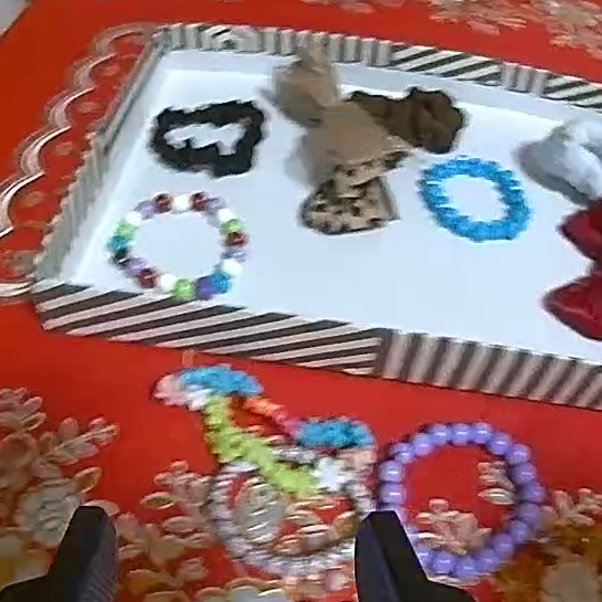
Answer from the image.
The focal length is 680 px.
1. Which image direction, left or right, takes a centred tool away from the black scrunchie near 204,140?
right
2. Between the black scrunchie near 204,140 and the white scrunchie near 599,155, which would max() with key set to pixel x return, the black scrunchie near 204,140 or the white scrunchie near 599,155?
the white scrunchie
